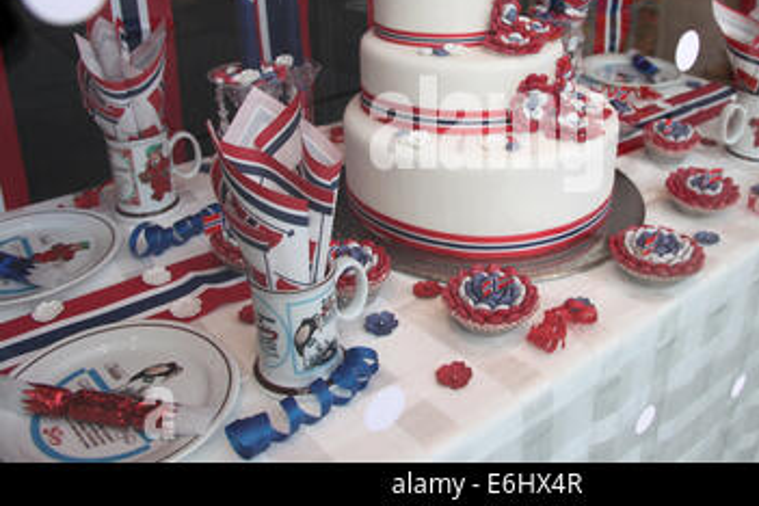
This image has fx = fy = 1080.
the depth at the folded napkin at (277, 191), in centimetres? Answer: Around 80.2 cm.
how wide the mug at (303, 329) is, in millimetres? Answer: Somewhere near 120 mm.
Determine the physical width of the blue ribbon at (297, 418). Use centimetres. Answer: Looks like 2.8 cm.
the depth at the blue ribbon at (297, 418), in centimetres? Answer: That's 81.1 cm.
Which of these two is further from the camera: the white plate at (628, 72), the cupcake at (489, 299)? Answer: The white plate is the farther one.
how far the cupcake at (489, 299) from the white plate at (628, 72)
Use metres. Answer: That's roughly 0.726 m.
